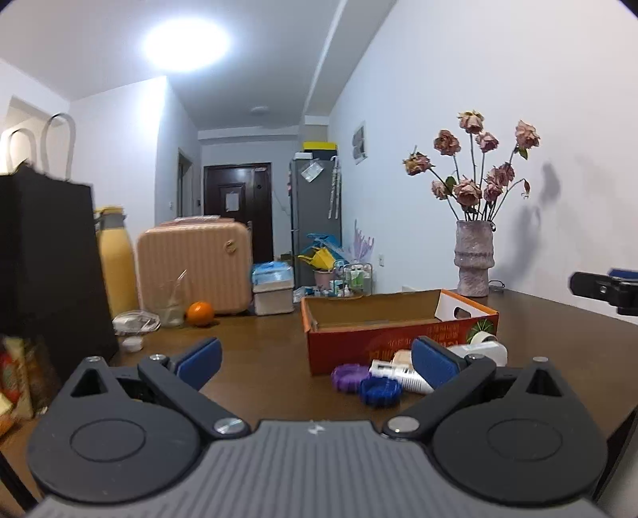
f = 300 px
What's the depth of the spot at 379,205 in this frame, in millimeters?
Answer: 2233 millimeters.
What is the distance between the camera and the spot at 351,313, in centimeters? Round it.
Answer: 64 centimeters.
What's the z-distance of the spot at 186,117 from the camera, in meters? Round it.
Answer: 3.56 meters.
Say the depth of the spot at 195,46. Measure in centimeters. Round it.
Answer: 203 centimeters.
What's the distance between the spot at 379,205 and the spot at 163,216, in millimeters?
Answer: 2242 millimeters.
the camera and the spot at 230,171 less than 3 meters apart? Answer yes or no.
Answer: No.
